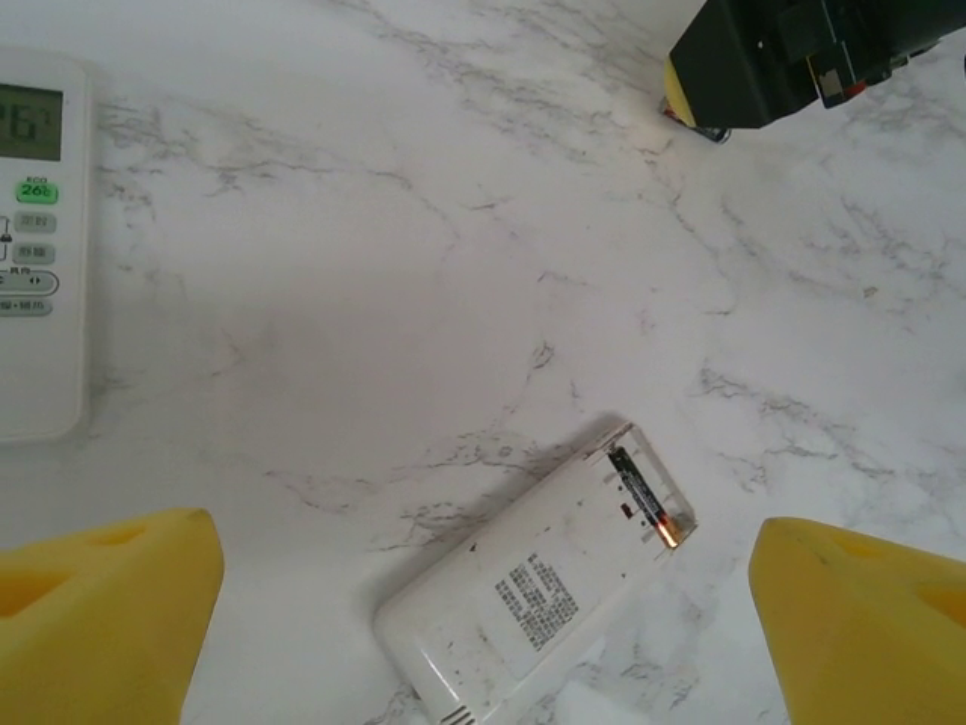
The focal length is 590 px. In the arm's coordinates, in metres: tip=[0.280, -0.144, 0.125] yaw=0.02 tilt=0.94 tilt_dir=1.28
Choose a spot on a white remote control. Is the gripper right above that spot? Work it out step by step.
White remote control: at (529, 604)
Going straight down, the gripper lands at: (355, 562)
Error right in the image ≈ 0.055 m
Error up in the image ≈ -0.012 m
Image right, in the arm's axes = (cos(yaw), sin(yaw)) = (cos(0.02), sin(0.02)) = (1.000, 0.020)
Image up, in the arm's axes = (-sin(yaw), cos(yaw)) = (-0.020, 1.000)
Move = error right × image right + error up × image up = 0.055 × (1.000, 0.020) + (-0.012) × (-0.020, 1.000) = (0.055, -0.011) m
Target = tip + move = (0.280, -0.144) + (0.055, -0.011) = (0.335, -0.155) m
Length of the move = √(0.055² + (-0.011)²) = 0.056 m
Lined up (within 0.02 m)? 0.056 ≥ 0.02, so no
